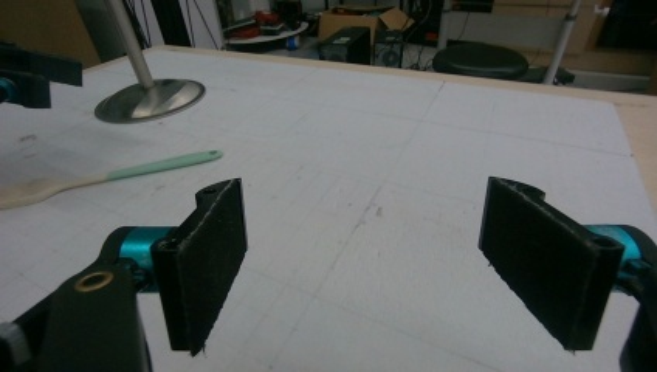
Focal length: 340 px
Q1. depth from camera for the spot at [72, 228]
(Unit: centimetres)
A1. around 26.9 centimetres

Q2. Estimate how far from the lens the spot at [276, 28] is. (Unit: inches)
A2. around 122.1 inches

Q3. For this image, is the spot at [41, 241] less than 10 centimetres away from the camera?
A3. no

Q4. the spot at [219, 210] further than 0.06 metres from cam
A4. yes

